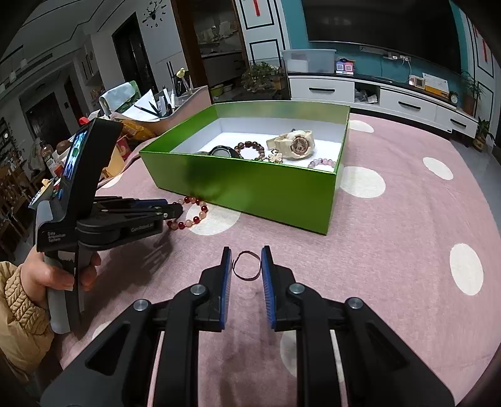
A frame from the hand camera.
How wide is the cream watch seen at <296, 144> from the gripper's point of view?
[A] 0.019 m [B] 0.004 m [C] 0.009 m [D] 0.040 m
[D] 0.040 m
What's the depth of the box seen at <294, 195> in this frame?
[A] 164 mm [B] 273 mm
[A] 164 mm
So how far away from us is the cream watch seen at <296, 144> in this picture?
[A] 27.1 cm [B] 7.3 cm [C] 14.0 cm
[A] 27.1 cm
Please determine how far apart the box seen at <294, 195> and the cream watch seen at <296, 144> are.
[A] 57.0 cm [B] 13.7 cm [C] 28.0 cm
[B] 13.7 cm
